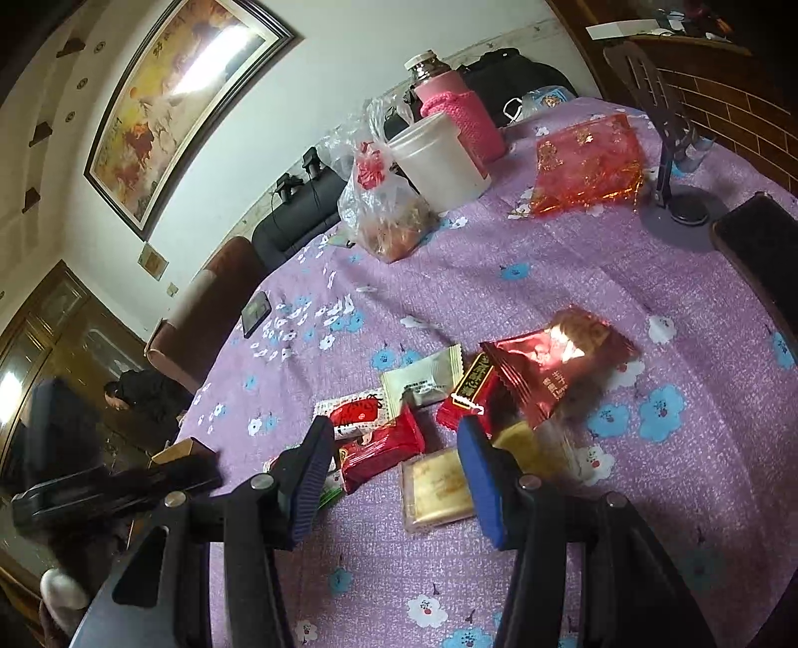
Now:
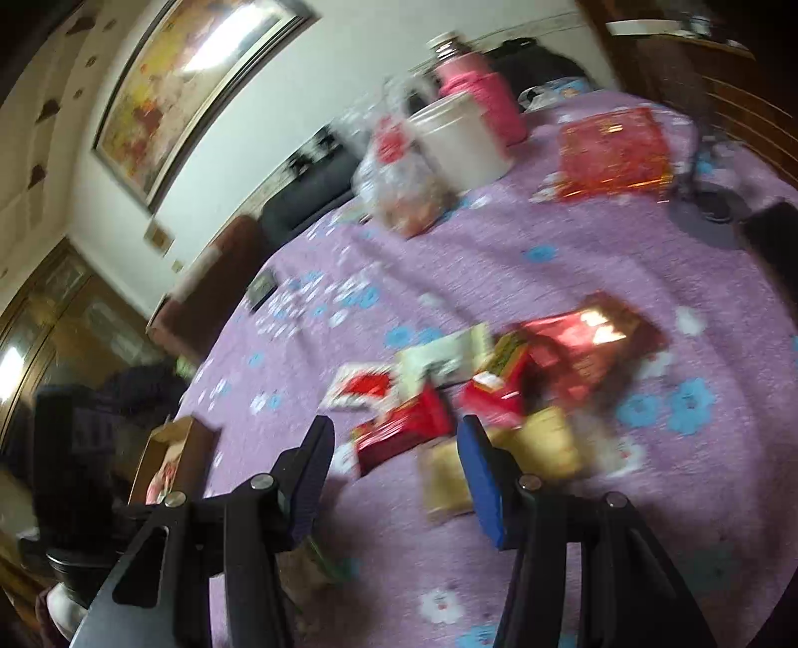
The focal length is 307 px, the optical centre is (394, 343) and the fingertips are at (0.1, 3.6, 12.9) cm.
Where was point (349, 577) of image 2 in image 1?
[341, 586]
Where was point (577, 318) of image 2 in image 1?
[547, 334]
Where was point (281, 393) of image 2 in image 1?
[276, 416]
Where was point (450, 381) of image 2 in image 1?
[429, 400]
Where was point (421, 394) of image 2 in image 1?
[402, 414]
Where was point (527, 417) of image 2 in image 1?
[500, 432]
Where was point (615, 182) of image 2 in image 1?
[590, 194]
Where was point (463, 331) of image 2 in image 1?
[441, 352]
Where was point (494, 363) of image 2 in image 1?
[470, 381]
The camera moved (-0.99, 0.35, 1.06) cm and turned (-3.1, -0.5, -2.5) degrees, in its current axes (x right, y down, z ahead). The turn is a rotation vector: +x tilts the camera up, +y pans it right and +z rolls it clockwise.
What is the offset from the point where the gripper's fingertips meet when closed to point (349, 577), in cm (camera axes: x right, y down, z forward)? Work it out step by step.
Match in image 1: (341, 586)
Lens distortion: too large to triangulate
Depth ≈ 12.9 cm
Right of the camera ≈ -2.4 cm
Down from the camera ≈ 12.6 cm
Offset = (right, down, depth) − fingertips = (-2.4, 12.6, 12.9) − (0.1, 3.6, 12.9) = (-2.5, 9.0, 0.0) cm
If I closed now, would that point be between the fingertips? no
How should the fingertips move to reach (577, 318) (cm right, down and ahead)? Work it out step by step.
Match in image 1: (547, 334)
Lens distortion: too large to triangulate
Depth ≈ 11.5 cm
Right of the camera ≈ 7.9 cm
Down from the camera ≈ -1.1 cm
Offset = (right, down, depth) − fingertips = (7.9, -1.1, 11.5) − (0.1, 3.6, 12.9) = (7.8, -4.7, -1.4) cm
If I closed now, would that point be between the fingertips? no
